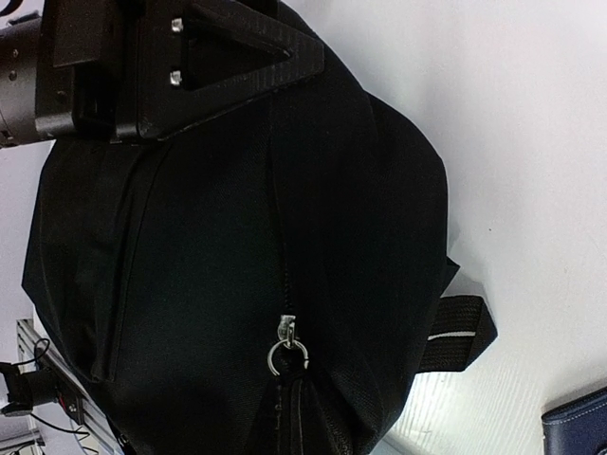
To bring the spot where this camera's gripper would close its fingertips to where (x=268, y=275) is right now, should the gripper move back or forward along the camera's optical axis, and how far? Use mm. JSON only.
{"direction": "forward", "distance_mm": 57}

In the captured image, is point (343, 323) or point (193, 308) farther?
point (193, 308)

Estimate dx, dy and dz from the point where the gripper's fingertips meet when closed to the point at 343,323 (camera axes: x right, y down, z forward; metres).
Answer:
(0.016, -0.014, 0.029)

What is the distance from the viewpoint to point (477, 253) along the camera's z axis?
0.208m

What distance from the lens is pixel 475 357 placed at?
0.635 feet

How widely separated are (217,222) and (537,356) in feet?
0.776

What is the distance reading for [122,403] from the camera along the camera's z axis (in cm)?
18.7

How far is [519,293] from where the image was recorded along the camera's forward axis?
192 millimetres

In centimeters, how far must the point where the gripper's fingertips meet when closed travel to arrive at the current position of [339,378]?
2.0

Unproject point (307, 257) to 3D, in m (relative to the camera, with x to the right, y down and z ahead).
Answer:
(0.004, 0.011, 0.129)

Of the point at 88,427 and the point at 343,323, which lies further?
the point at 88,427

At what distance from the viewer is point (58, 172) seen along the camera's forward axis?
0.760ft

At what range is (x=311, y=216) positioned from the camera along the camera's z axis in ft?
0.439

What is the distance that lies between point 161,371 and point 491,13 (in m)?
0.370

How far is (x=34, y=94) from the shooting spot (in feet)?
0.231

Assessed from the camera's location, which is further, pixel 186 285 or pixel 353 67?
pixel 353 67

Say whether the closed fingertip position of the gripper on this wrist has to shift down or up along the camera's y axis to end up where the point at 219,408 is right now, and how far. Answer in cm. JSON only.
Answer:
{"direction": "down", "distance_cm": 4.7}

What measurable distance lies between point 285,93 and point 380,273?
8.9 cm

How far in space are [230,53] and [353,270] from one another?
10.4cm

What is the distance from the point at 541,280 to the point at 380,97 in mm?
188

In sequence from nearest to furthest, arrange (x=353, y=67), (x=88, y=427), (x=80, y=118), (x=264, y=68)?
(x=80, y=118), (x=264, y=68), (x=353, y=67), (x=88, y=427)

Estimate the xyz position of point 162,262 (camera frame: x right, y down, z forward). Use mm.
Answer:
(-77, 20, 178)

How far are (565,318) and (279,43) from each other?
250 millimetres

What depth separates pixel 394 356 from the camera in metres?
0.134

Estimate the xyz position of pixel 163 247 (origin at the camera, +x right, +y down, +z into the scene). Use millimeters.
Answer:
(-77, 11, 178)

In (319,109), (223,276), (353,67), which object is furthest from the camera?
(353,67)

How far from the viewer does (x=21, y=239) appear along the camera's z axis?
0.513 m
